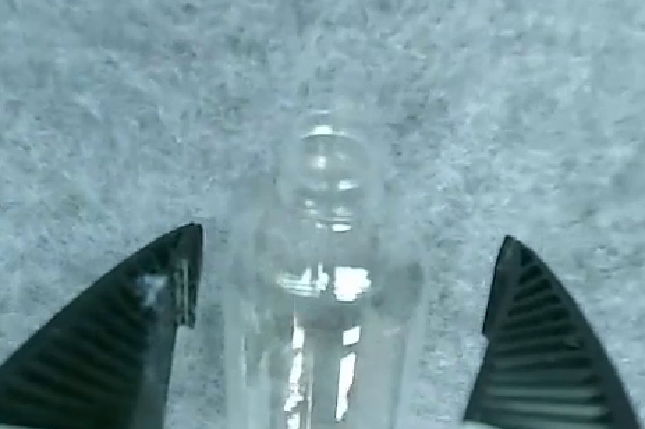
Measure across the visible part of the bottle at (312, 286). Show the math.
Real span: about 4.8 cm
Edges: (224, 286), (425, 286)
Span in the image = 425 - 224 = 201 px
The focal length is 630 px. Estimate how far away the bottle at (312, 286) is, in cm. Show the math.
Depth = focal length * real span / span in the image = 630 * 4.8 / 201 = 15.0 cm
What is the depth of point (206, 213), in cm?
14.4
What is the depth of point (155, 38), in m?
0.12
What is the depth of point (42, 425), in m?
0.08
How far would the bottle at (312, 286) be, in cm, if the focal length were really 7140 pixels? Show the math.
Depth = focal length * real span / span in the image = 7140 * 4.8 / 201 = 170.5 cm
